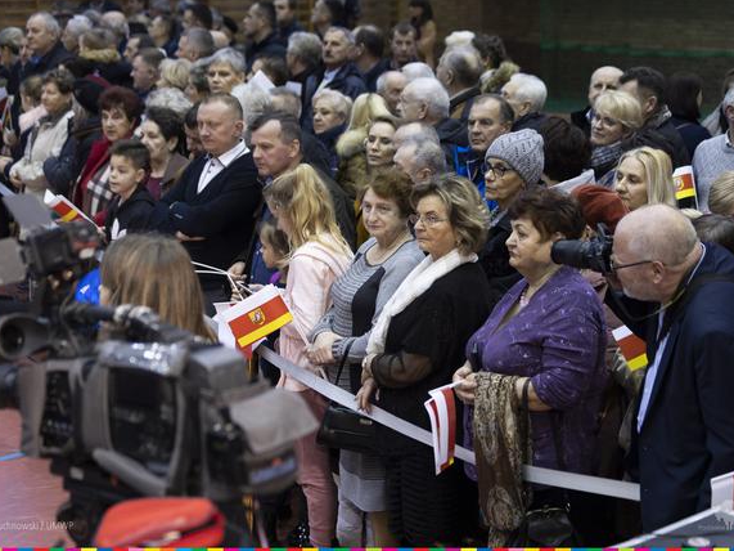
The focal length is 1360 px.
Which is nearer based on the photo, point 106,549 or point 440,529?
point 106,549

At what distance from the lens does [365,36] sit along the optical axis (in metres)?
12.7

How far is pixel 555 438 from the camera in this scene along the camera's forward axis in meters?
5.04

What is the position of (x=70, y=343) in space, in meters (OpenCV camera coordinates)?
(-0.73, 0.17, 3.35)

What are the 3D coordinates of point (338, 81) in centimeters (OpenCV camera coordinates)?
(-24, -166, 1164)

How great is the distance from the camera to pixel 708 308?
4.31 metres

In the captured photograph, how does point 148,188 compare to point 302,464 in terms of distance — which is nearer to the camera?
point 302,464

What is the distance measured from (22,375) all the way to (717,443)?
2.18 meters

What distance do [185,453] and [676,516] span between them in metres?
2.04

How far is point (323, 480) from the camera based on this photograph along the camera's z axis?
600 centimetres

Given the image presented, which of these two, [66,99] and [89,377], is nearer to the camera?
[89,377]

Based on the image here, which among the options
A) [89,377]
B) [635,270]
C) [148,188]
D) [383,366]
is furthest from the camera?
[148,188]

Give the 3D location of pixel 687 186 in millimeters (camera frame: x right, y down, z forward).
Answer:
(1572, -439, 6698)

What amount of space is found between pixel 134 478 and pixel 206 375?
35 cm

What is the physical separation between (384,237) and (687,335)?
173 centimetres

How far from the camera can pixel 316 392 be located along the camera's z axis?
19.8 feet

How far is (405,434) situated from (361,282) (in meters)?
0.69

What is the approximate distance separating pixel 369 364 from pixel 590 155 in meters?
2.00

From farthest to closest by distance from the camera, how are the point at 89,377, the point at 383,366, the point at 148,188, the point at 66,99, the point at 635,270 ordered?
the point at 66,99
the point at 148,188
the point at 383,366
the point at 635,270
the point at 89,377

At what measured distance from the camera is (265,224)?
634 centimetres

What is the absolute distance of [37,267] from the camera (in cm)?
337

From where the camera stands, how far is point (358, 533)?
5.75 m

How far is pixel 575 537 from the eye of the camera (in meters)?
5.04
